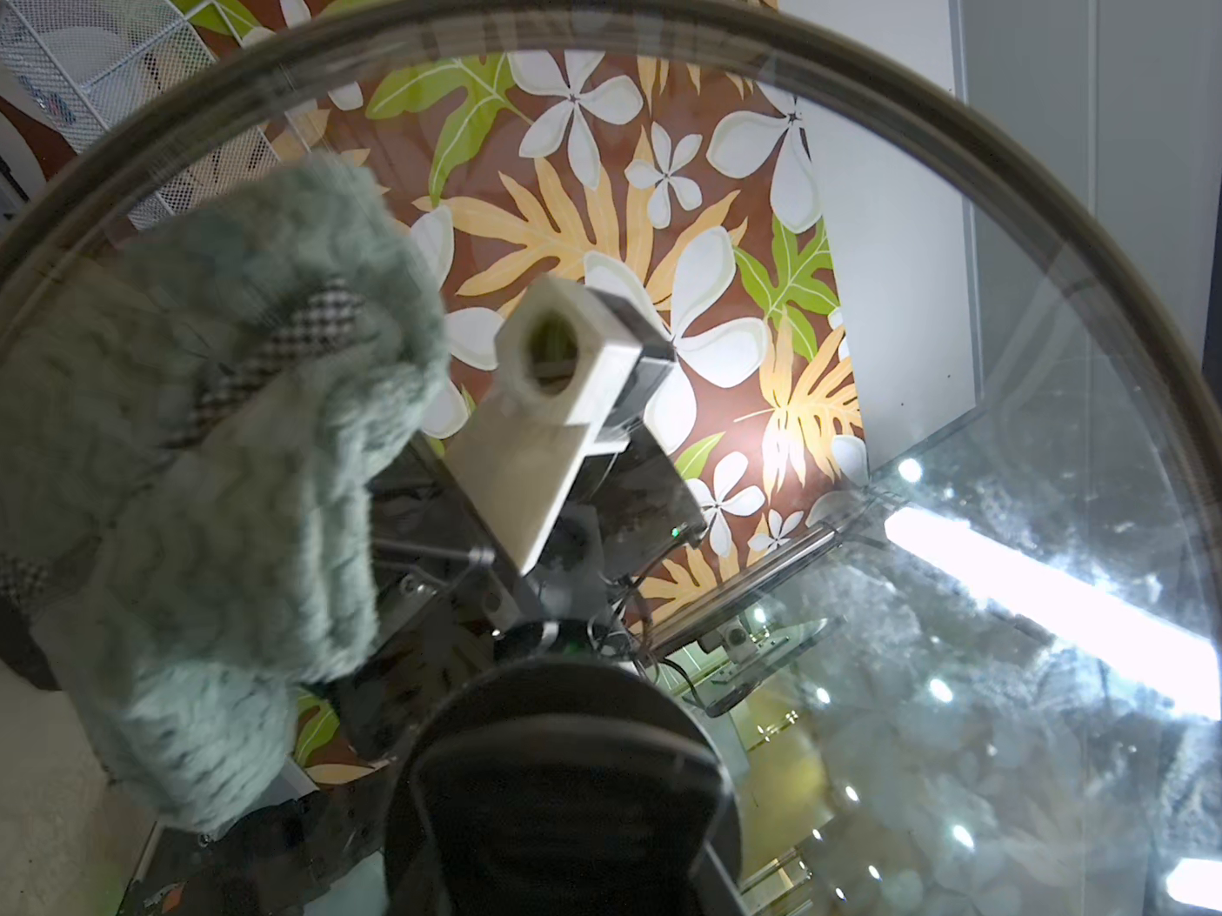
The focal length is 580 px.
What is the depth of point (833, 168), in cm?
72.2
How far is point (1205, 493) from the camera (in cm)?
12.2
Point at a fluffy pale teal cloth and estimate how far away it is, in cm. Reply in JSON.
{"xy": [185, 563], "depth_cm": 11.0}
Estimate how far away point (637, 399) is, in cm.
18.6
